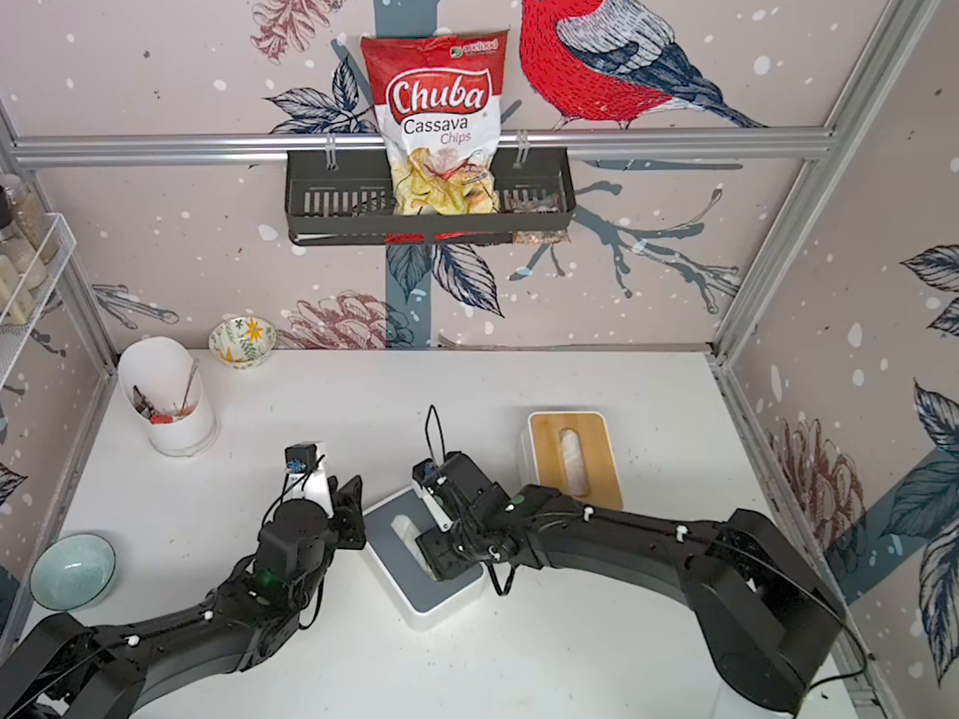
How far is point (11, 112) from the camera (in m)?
0.906
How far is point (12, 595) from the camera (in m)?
0.965
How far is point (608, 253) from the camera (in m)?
1.151
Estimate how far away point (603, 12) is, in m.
0.845
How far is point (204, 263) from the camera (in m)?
1.130
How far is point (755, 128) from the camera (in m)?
0.967
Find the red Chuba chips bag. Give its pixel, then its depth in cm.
(440, 92), 80.6 cm
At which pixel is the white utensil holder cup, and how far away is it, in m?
(161, 377), 1.018 m
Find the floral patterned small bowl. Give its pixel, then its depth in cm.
(237, 341), 122.7 cm
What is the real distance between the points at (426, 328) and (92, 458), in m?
0.642
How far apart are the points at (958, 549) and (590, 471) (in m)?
0.431
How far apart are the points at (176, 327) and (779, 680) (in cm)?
107.5
